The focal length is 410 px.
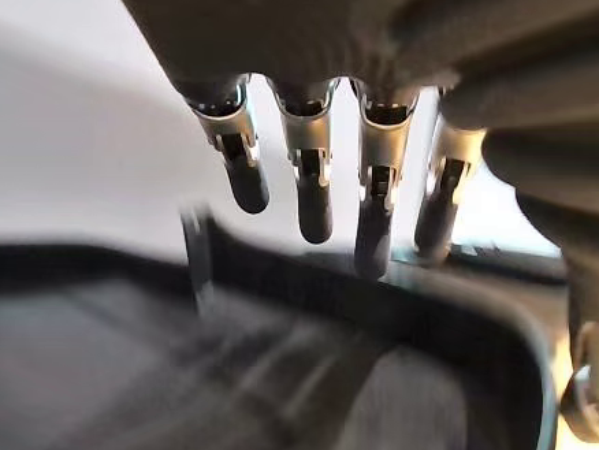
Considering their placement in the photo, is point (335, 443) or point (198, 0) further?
point (335, 443)

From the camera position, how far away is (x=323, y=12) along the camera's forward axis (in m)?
0.067

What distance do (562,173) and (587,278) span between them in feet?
0.143

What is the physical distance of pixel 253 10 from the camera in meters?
0.071

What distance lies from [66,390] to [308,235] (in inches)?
3.82

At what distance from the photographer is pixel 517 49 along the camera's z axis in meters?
0.061

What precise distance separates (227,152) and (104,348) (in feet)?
0.271

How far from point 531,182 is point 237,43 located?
67mm

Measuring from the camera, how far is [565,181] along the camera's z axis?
0.266ft

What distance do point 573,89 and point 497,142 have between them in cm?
2.8

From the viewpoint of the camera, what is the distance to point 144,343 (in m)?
0.168

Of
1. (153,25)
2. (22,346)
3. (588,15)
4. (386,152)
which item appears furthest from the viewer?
(22,346)

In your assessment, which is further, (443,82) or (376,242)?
(376,242)

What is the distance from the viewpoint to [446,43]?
0.064 meters

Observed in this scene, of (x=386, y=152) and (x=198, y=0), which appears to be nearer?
(x=198, y=0)

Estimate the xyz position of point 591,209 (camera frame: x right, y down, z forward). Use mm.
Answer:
(64, -4, 83)

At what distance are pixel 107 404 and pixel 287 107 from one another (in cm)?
10.5

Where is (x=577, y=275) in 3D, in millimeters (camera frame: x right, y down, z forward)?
(80, 14, 109)

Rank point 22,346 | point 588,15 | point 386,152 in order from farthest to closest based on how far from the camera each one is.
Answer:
point 22,346 > point 386,152 > point 588,15

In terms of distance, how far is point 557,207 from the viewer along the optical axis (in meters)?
0.092

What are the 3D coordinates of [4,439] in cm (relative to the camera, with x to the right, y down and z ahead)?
(-6.8, 5.0, 10.1)

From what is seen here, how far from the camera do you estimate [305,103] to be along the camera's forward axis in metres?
0.114

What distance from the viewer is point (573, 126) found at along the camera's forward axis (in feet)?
0.241
